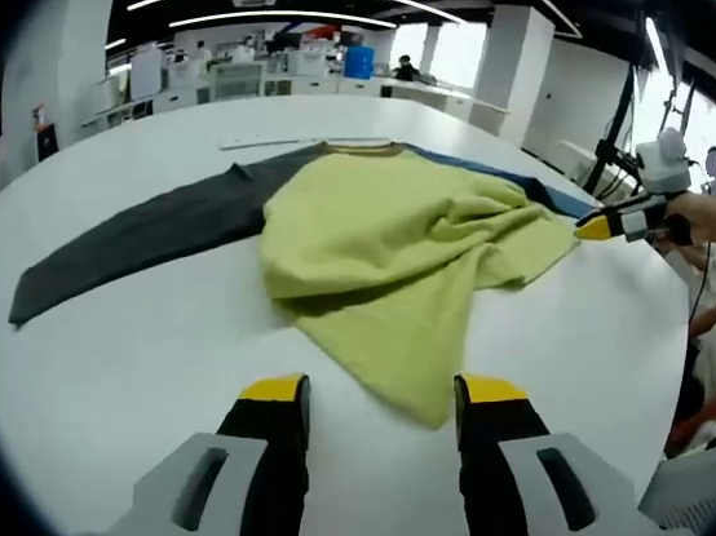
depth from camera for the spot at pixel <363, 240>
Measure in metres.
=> In this image, the depth of the spot at pixel <363, 240> is roughly 0.188 m.
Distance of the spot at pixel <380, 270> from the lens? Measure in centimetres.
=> From the viewpoint of this photo, the spot at pixel <380, 270> is 17.9 cm away.
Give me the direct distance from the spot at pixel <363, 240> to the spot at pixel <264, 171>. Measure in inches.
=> The spot at pixel <264, 171> lies at a distance from the spot at pixel <363, 240> of about 6.8 in.
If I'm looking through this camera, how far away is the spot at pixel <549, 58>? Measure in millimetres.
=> The spot at pixel <549, 58> is at a depth of 2753 mm.
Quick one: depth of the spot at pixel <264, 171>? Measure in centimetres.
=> The spot at pixel <264, 171> has a depth from the camera of 28.6 cm.
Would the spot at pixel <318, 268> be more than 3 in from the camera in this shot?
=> Yes
